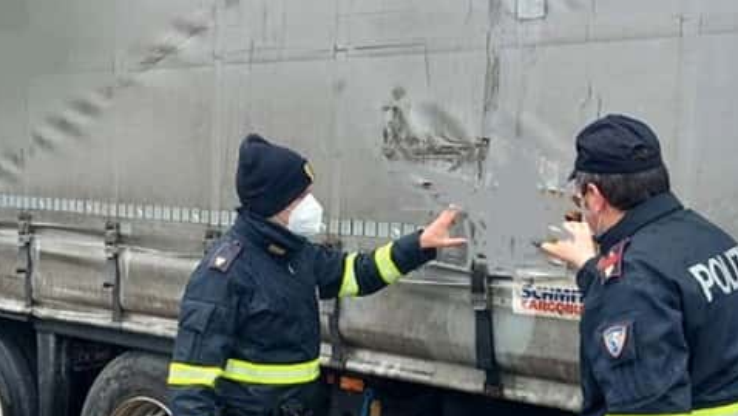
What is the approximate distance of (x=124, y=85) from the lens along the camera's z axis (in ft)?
16.2

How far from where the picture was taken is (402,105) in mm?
3965

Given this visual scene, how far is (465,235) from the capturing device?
12.3ft

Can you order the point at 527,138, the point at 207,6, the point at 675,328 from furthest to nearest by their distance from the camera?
the point at 207,6, the point at 527,138, the point at 675,328

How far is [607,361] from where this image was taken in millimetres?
2611

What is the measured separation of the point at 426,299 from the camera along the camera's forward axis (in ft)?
12.7

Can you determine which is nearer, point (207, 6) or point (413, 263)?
point (413, 263)

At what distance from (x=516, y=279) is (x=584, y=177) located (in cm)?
84

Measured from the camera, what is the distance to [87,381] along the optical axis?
5.34m

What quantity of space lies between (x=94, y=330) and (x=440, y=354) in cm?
177

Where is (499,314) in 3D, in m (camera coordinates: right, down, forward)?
(0.39, 0.32, 3.68)

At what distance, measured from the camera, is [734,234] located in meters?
3.24

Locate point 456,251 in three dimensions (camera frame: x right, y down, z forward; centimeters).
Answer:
(27, 13, 379)

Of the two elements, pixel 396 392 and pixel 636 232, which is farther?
pixel 396 392

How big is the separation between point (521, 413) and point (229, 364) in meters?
0.97

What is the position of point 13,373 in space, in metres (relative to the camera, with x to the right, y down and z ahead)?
(-1.56, 0.73, 5.47)

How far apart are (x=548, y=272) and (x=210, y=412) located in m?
1.04

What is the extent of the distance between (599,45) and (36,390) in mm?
3113

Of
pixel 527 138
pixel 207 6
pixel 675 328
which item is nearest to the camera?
pixel 675 328

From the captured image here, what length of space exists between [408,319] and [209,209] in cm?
100

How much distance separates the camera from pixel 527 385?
364 centimetres

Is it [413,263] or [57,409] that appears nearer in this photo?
[413,263]

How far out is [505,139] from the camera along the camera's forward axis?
3.69m
